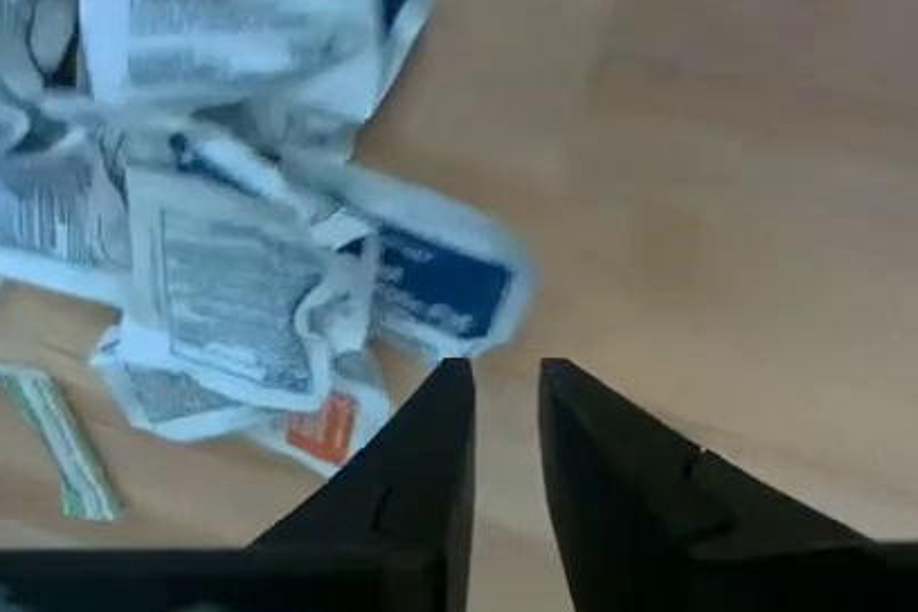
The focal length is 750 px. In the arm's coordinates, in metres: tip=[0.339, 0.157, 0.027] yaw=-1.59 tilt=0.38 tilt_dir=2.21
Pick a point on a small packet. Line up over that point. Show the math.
Small packet: at (86, 491)
Where the gripper would land: (567, 281)
Error right in the picture: about -0.131 m
Error up in the picture: about -0.098 m
Picture right, in the arm's axes = (cos(yaw), sin(yaw)) = (cos(-1.59), sin(-1.59)) = (-0.019, -1.000)
Picture up, in the arm's axes = (-sin(yaw), cos(yaw)) = (1.000, -0.019)
Move = error right * picture right + error up * picture up = -0.131 * (-0.019, -1.000) + (-0.098) * (1.000, -0.019) = (-0.096, 0.133) m
Target = tip + move = (0.339, 0.157) + (-0.096, 0.133) = (0.243, 0.290) m
Length of the move = sqrt((-0.096)^2 + 0.133^2) = 0.164 m
Lined up already (within 0.02 m)? 0.164 >= 0.02, so no
